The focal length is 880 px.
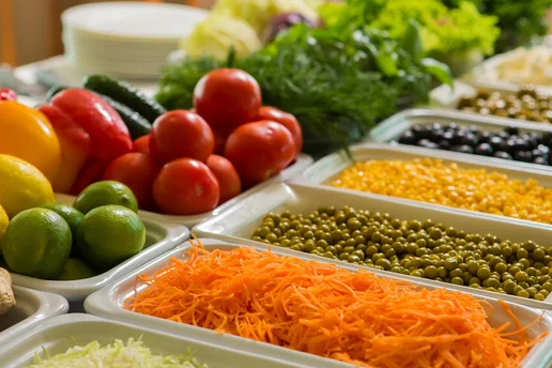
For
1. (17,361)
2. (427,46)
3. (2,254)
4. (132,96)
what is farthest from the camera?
(427,46)

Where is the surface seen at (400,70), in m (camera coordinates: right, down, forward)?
(0.41, -0.37, 2.87)

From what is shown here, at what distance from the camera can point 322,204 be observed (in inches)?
84.9

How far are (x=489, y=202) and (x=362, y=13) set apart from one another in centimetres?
153

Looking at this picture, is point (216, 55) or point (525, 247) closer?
point (525, 247)

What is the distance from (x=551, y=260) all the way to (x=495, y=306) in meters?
0.34

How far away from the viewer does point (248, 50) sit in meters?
3.38

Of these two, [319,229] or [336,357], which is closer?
[336,357]

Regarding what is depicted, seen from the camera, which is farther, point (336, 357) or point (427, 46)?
point (427, 46)

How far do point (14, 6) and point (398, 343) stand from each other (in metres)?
5.82

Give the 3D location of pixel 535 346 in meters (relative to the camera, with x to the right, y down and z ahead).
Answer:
(0.42, 0.26, 1.42)

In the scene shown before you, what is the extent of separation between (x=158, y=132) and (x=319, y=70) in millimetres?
743

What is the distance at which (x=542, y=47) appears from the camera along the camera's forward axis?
3.86 metres

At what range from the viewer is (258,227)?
6.62 feet

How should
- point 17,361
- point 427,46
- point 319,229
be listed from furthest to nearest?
point 427,46
point 319,229
point 17,361

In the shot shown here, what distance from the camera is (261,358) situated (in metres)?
1.33

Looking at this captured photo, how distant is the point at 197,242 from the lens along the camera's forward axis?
1.75 meters

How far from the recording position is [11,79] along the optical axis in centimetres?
278

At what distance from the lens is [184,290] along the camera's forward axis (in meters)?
1.53

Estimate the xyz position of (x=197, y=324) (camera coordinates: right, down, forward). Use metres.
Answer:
(-0.13, 0.24, 1.47)

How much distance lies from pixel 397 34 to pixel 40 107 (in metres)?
1.51

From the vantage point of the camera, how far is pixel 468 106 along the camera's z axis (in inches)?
120

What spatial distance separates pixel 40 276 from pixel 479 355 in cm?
79
